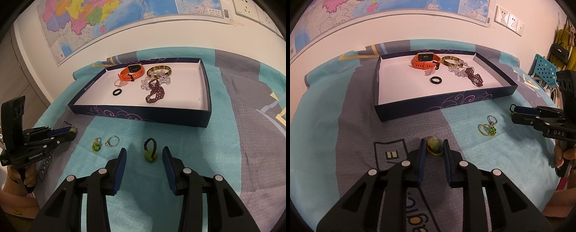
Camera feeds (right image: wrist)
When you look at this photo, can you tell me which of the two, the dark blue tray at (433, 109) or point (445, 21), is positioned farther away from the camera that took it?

point (445, 21)

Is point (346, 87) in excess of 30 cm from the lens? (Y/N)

N

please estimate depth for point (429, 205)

8.3 cm

